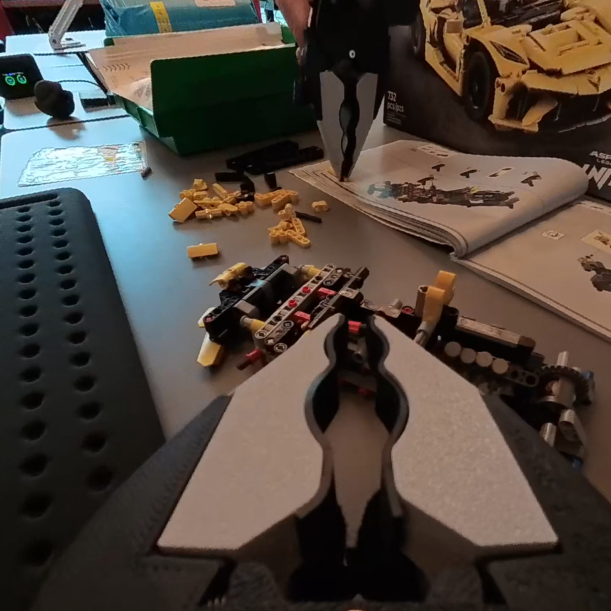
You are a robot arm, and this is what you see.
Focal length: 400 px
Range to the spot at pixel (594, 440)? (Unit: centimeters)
18.2 cm
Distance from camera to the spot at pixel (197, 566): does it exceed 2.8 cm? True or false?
True
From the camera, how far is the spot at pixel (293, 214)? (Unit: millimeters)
408 mm
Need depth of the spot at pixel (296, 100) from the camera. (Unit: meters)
0.469 m
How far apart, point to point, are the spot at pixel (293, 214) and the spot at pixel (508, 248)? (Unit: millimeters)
201 mm
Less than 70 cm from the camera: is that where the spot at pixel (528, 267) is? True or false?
True
